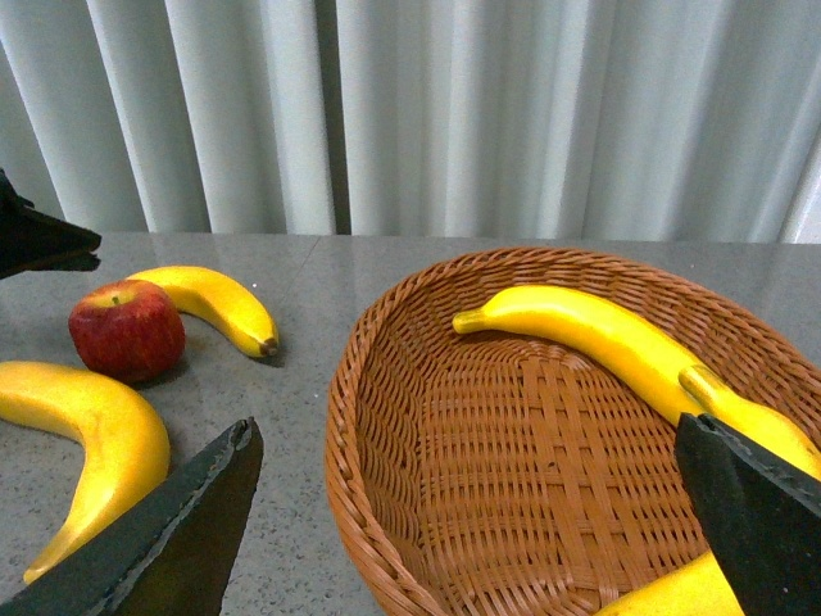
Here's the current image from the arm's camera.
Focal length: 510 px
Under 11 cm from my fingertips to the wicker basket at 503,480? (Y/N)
N
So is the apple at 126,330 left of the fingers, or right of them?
Left
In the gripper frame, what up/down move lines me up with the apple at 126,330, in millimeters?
Down 111 mm
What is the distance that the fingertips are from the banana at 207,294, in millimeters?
Approximately 366 mm
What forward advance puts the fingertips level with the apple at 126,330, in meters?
Approximately 0.214 m
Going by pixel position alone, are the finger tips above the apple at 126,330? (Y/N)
N
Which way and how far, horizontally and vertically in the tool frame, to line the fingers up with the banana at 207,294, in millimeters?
Left 177 mm / down 126 mm
